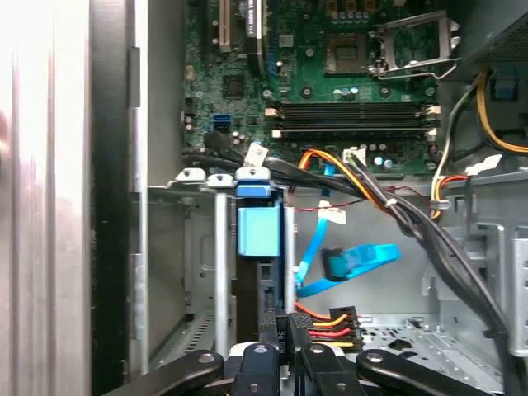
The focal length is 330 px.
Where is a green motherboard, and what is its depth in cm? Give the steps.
Location: (319, 47)
Opposite edges: (185, 85), (435, 89)
Apparent size = √((435 − 185)² + (89 − 85)²) = 250 px
Physical size ≈ 24.2 cm
Distance = focal length × physical size / apparent size = 330 × 24.2 / 250 = 31.9 cm
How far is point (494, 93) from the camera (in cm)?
31.9
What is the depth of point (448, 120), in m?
0.32
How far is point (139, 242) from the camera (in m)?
0.17
